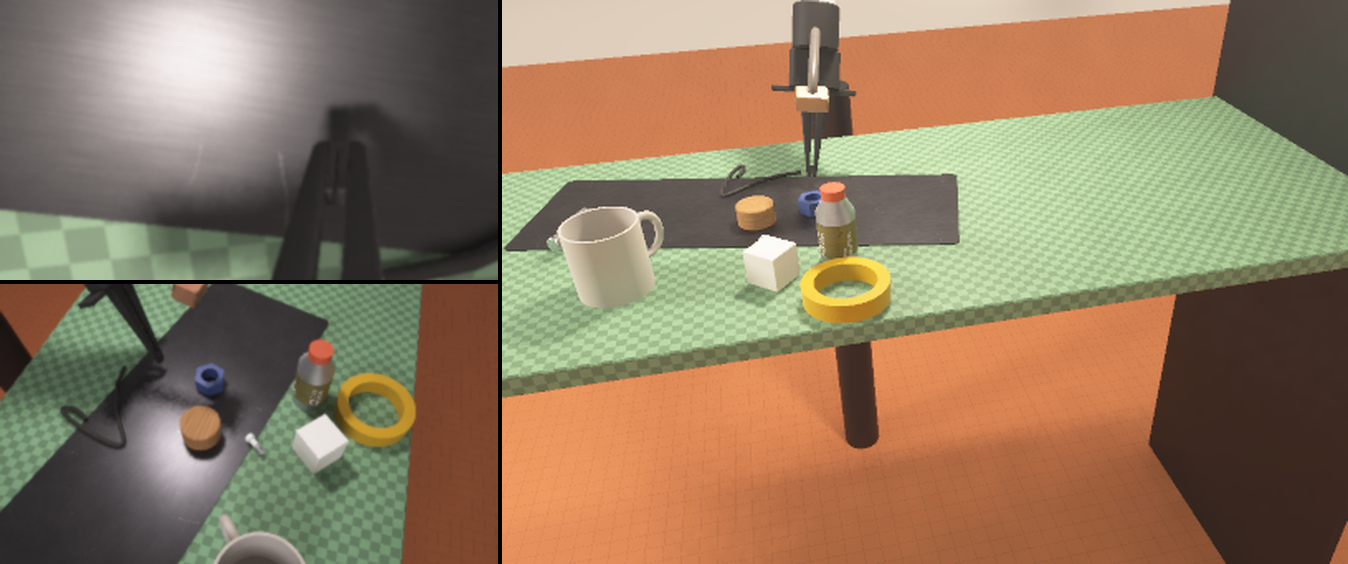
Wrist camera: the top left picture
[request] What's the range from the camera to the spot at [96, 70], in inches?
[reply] 5.9 inches
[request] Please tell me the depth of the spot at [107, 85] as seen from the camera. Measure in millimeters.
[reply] 152 millimeters
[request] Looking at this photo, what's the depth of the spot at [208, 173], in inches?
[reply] 6.3 inches
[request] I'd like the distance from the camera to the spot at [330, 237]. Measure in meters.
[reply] 0.165 meters
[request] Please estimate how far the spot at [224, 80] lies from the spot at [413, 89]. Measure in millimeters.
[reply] 56 millimeters
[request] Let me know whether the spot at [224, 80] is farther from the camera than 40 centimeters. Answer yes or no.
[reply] no
